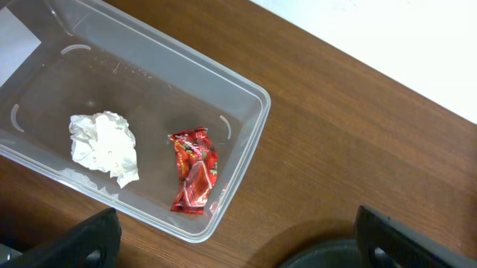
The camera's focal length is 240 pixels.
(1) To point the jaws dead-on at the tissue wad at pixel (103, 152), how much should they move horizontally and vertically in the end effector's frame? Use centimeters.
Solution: left by 16.7 centimeters, then down by 7.7 centimeters
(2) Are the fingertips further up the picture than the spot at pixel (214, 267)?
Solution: yes
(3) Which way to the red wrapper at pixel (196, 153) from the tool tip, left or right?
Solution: left
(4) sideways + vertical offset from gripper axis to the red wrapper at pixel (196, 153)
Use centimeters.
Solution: left by 5.7 centimeters, then down by 9.2 centimeters
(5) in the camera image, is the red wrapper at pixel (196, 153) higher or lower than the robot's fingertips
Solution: higher
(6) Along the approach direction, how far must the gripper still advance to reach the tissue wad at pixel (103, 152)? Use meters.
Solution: 0.184 meters
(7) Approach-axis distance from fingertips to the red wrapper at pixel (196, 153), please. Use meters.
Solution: 0.207 meters
